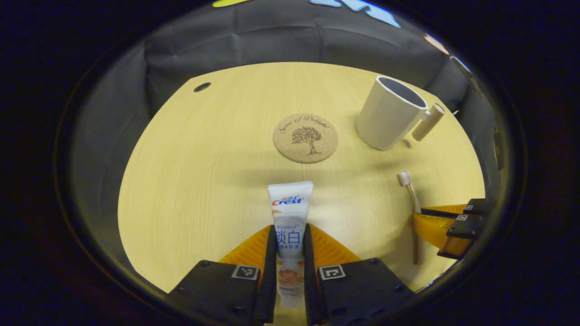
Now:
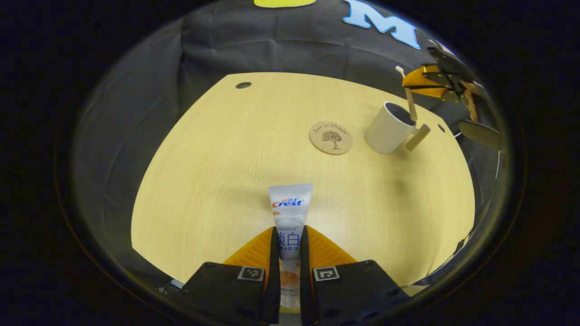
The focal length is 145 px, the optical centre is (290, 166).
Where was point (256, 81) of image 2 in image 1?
[216, 80]
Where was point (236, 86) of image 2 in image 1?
[195, 89]
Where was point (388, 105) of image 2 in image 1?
[381, 79]
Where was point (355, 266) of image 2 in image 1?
on the gripper
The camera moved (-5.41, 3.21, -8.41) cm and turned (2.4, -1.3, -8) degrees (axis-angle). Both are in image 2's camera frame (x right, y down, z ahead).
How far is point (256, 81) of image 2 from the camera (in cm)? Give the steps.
Match in image 1: (216, 80)
Lens distortion: too large to triangulate
Estimated depth ≈ 44.0 cm
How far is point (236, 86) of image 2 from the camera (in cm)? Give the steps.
Match in image 1: (195, 89)
Lens distortion: too large to triangulate
Estimated depth ≈ 42.5 cm
